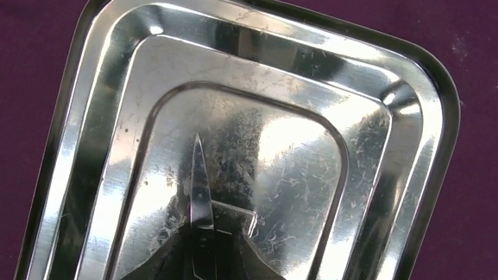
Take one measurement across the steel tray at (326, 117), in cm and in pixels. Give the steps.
True size: about 17.4 cm
Edges: (50, 129), (427, 219)
Size in the image = sqrt((427 - 50)^2 + (219 - 129)^2) = 388 px
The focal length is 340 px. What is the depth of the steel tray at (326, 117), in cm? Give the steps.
Distance from the camera = focal length * true size / size in the image = 340 * 17.4 / 388 = 15.2 cm
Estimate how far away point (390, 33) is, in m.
0.14
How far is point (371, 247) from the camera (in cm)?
15.3
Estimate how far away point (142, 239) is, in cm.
15.3
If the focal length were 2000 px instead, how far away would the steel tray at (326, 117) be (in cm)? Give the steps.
Distance from the camera = focal length * true size / size in the image = 2000 * 17.4 / 388 = 89.7 cm
